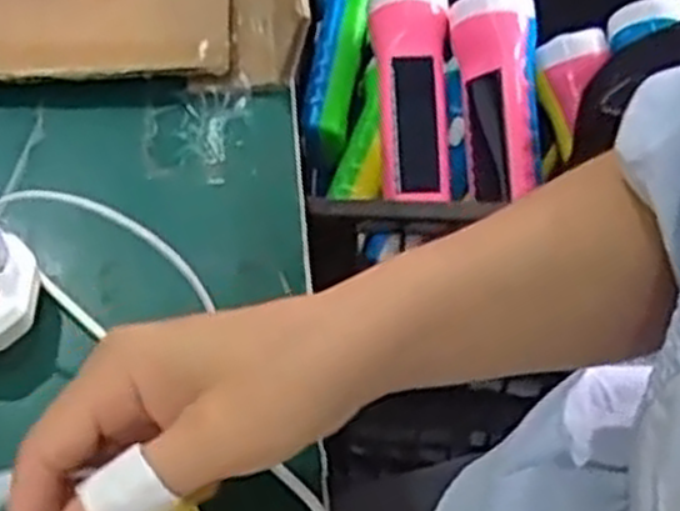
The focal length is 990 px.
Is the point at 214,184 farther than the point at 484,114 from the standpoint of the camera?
No

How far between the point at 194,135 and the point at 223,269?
0.261 feet

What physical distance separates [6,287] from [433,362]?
0.17m

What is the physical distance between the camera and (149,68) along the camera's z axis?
1.591ft

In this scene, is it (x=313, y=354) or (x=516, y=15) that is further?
(x=516, y=15)

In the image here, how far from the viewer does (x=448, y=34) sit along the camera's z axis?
25.51 inches

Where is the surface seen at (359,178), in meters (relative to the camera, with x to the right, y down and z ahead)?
(0.012, -0.049, 0.636)

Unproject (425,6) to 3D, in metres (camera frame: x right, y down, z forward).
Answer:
(0.055, -0.160, 0.647)

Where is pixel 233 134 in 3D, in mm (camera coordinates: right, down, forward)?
(-52, -59, 481)

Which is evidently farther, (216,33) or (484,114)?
(484,114)

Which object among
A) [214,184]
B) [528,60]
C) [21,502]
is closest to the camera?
[21,502]

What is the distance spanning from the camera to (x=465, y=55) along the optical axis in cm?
63.3

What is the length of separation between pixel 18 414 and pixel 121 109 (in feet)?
0.54

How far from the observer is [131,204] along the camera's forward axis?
0.47m

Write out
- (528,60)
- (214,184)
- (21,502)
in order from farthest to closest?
(528,60), (214,184), (21,502)

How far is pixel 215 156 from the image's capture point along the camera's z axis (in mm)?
479

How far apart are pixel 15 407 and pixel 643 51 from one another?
412 mm

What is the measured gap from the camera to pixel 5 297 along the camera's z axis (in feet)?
1.28

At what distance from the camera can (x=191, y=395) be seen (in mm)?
299

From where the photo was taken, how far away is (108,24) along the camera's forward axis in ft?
1.64

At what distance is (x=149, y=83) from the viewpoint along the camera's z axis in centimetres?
48.5

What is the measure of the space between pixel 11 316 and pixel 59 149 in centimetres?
12.1

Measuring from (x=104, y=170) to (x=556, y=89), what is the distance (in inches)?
12.19
